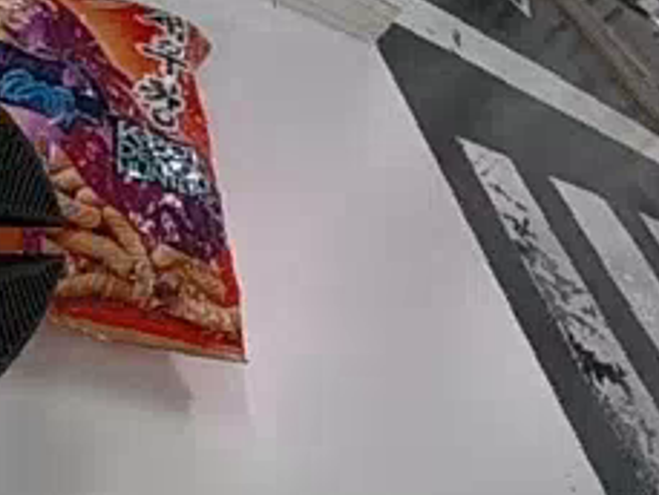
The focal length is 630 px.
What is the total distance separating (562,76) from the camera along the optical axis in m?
4.955

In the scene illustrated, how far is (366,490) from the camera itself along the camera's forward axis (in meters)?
0.302

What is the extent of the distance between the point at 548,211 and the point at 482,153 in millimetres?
408

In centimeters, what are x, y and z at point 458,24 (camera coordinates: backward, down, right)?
(-402.1, -140.6, 80.0)

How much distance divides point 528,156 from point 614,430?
5.042 feet

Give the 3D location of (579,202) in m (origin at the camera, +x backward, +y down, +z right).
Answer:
(-3.351, -0.230, 1.259)

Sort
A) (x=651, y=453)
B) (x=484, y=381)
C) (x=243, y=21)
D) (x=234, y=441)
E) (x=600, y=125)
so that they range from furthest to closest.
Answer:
1. (x=600, y=125)
2. (x=651, y=453)
3. (x=243, y=21)
4. (x=484, y=381)
5. (x=234, y=441)

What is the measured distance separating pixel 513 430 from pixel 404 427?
0.098 meters

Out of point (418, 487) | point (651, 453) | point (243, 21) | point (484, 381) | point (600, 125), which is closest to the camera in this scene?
point (418, 487)

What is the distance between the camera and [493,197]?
2682 mm

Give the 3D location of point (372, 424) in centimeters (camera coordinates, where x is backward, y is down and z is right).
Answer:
(-33.2, 9.2, 2.1)

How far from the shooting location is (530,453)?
40.3 cm

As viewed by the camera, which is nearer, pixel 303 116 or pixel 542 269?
pixel 303 116

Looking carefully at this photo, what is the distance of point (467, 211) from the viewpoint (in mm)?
2444

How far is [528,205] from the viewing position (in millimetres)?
2855

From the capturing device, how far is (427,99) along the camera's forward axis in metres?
2.890

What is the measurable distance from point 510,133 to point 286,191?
311.6 centimetres

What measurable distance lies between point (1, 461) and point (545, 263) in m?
2.577

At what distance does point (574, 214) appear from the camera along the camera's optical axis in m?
3.163

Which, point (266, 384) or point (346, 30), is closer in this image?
point (266, 384)

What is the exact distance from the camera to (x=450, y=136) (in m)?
2.781

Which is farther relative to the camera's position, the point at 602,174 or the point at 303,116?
the point at 602,174

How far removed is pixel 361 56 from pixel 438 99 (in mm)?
2448
